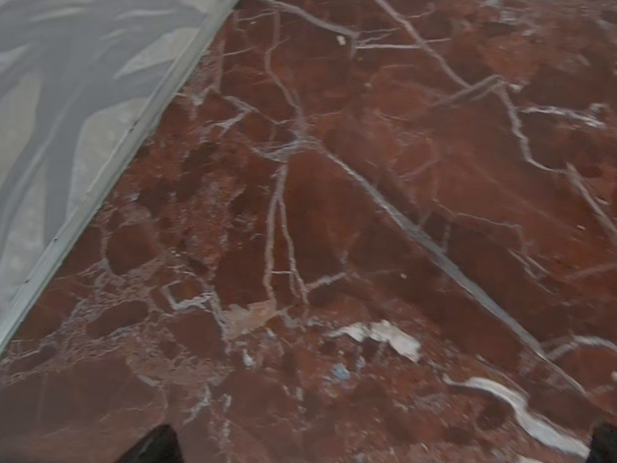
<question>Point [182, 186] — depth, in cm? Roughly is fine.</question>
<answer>31 cm</answer>
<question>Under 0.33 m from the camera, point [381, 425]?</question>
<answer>Yes</answer>
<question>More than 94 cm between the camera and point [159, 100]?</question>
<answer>No</answer>
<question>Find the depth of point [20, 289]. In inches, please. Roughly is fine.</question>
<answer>15 in</answer>
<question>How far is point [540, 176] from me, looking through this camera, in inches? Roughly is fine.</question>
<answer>10 in</answer>
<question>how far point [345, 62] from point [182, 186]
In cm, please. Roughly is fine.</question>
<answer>15 cm</answer>
